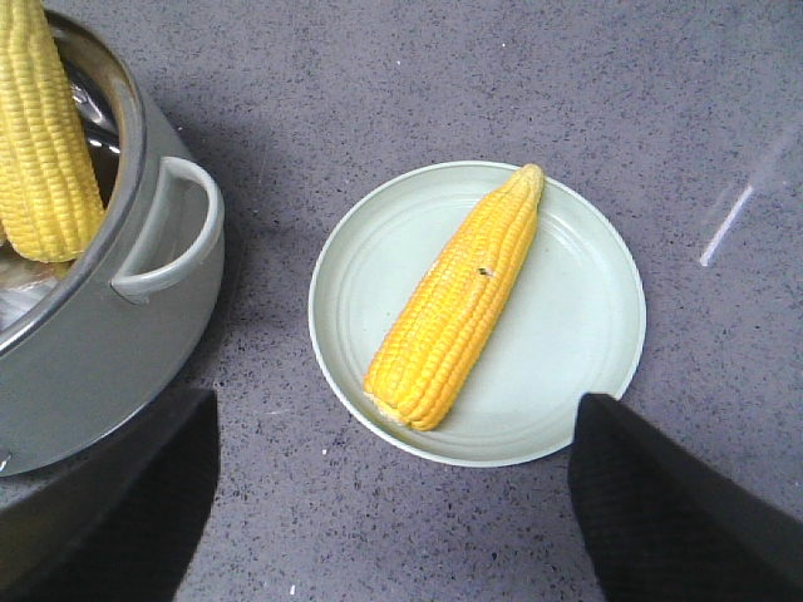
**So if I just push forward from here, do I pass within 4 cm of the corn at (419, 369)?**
No.

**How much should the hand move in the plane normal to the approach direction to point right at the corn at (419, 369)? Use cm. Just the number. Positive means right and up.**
(1, -9)

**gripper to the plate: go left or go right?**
right

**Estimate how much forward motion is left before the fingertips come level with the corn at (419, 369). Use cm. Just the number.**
19

